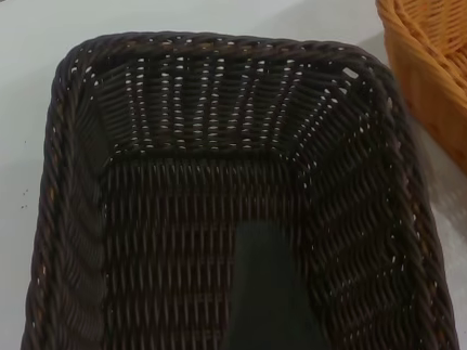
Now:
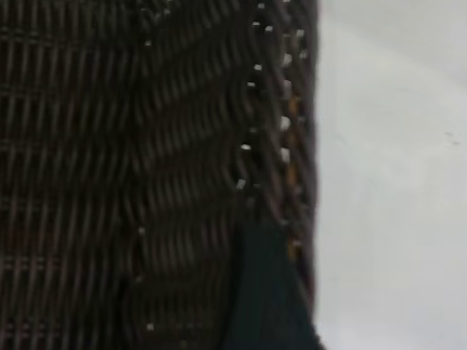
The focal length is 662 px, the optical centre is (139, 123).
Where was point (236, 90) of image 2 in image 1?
[379, 204]
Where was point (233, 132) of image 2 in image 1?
[382, 230]
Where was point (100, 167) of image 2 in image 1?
[292, 270]
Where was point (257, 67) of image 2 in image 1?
[389, 189]
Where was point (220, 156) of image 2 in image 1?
[377, 245]
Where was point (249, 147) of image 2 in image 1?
[394, 237]
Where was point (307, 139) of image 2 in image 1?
[429, 224]
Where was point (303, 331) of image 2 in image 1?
on the gripper
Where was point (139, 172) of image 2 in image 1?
[319, 271]
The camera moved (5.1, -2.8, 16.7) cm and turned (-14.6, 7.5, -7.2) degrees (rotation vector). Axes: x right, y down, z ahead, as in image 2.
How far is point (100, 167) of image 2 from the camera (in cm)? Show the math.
In image 1: (292, 270)
Lens distortion: small
Corrected for the turn = (292, 270) rotated by (14.6, -7.5, 7.2) degrees = (192, 110)
Disparity in x = 192 - 100 = 92 px
Pixels from centre = 192 - 139 = 53 px
Depth = (focal length · move right - pixels from centre · move ahead) / disparity = (662 · 5.1 - 53 · 16.7) / 92 = (3376.2 - 885.1) / 92 = 2491.1 / 92 = 27.1 cm
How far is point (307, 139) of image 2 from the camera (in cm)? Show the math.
In image 1: (429, 224)
Lens distortion: small
Corrected for the turn = (429, 224) rotated by (14.6, -7.5, 7.2) degrees = (324, 82)
Disparity in y = 82 - 139 = -57 px
Pixels from centre = 82 - 123 = -41 px
Depth = (focal length · move down - pixels from centre · move ahead) / disparity = (662 · (-2.8) - (-41) · 16.7) / (-57) = (-1853.6 - (-684.7)) / (-57) = -1168.9 / (-57) = 20.5 cm
